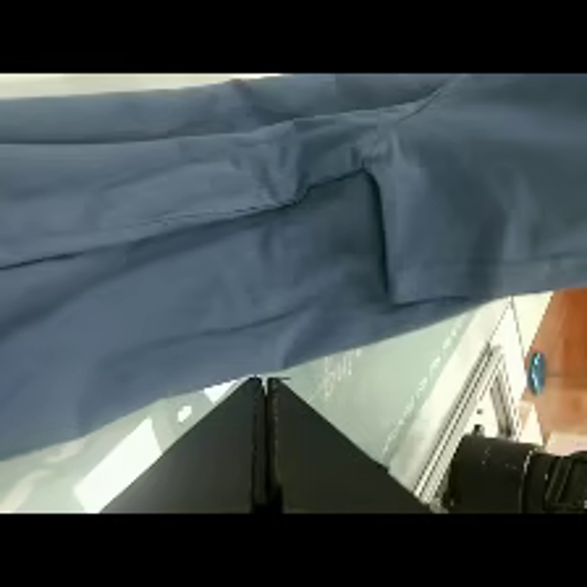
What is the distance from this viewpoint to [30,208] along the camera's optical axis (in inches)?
11.01

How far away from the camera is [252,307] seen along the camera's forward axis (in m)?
0.390

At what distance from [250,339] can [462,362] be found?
0.366 m

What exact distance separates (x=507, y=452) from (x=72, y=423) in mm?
461

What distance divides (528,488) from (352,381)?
0.703 ft

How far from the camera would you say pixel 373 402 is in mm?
533

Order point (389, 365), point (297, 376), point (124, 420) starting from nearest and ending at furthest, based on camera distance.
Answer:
point (124, 420) → point (297, 376) → point (389, 365)

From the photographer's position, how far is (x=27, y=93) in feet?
0.928

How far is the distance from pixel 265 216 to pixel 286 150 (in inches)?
1.68

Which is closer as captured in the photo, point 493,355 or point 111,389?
point 111,389

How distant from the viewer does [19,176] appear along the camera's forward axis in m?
0.276

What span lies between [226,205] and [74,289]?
0.107 m

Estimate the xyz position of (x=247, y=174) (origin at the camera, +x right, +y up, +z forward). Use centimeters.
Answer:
(-1.6, 7.8, 37.7)

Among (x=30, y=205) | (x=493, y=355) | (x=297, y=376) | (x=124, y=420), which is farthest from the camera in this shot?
(x=493, y=355)

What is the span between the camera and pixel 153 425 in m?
0.345

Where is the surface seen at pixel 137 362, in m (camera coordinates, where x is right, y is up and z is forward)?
(-0.072, -0.031, 0.333)

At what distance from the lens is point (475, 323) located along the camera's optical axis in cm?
71.2

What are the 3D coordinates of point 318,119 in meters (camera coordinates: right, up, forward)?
(0.029, 0.122, 0.415)

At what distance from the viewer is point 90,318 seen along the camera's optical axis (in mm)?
306

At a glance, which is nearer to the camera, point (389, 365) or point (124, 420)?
point (124, 420)

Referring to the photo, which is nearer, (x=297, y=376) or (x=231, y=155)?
(x=231, y=155)

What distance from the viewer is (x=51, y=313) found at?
0.953 feet

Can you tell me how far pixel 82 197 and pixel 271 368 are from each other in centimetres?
16.9
